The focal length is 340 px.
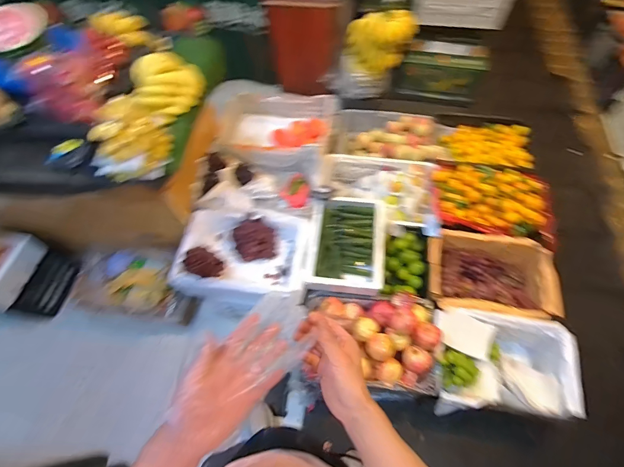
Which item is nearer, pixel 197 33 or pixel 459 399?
pixel 459 399

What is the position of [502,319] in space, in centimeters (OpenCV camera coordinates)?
(73.2, 32.8, 128.6)

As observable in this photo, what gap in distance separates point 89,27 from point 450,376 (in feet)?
6.157

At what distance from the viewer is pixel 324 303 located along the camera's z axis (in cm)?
134.5

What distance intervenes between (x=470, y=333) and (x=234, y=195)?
1.154m

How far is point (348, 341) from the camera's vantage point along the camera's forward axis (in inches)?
19.71

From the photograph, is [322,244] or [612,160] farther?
[612,160]

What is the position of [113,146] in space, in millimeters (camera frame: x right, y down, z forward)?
(-588, -257, 1014)

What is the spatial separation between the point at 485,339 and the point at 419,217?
1.811 feet

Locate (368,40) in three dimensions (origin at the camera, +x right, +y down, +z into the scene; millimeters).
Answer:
(339, -1151, 2013)

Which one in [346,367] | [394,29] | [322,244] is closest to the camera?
[346,367]

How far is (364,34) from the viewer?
200.0 cm

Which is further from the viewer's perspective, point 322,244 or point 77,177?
point 322,244

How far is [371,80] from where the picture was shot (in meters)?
2.326

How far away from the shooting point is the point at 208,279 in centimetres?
140.3

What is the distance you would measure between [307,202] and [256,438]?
101.2 centimetres

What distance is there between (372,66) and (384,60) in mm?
92

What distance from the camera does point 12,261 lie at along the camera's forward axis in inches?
63.66

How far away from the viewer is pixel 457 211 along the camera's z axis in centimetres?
156.9

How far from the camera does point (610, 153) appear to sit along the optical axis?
2.165m

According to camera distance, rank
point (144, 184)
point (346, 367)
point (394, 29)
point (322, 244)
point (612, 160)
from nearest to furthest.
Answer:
point (346, 367), point (144, 184), point (322, 244), point (394, 29), point (612, 160)

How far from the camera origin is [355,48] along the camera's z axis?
2.060 m

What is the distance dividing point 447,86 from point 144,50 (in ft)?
5.658
